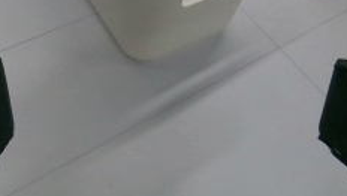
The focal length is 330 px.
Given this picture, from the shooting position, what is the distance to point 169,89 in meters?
0.216

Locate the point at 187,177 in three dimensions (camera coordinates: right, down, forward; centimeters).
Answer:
(0.8, 4.6, 19.0)

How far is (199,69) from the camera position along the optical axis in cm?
22.8

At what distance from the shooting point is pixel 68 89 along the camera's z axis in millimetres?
204

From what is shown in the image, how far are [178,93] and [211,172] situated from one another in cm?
5.5

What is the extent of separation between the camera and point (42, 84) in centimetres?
20.3

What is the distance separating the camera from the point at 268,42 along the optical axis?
0.250 meters

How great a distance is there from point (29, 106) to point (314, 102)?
0.188m

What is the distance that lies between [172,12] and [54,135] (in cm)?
9.9

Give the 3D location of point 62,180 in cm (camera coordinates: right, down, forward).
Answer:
(-6.2, 4.6, 17.6)

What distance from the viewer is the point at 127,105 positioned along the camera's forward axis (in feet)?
0.674

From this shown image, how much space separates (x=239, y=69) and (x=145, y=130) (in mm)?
82

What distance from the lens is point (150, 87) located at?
215mm

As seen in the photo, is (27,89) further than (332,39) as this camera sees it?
No

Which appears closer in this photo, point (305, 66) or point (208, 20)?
point (208, 20)

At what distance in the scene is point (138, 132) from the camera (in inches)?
7.78

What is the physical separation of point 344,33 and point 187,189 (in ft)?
0.593

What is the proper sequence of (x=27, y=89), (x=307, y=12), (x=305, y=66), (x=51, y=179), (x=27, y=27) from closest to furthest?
1. (x=51, y=179)
2. (x=27, y=89)
3. (x=27, y=27)
4. (x=305, y=66)
5. (x=307, y=12)

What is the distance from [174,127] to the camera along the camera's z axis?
0.203 meters

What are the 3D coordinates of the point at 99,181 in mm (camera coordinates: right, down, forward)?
(-42, 47, 180)

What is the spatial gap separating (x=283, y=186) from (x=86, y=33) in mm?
164

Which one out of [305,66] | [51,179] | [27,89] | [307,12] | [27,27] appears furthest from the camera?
[307,12]
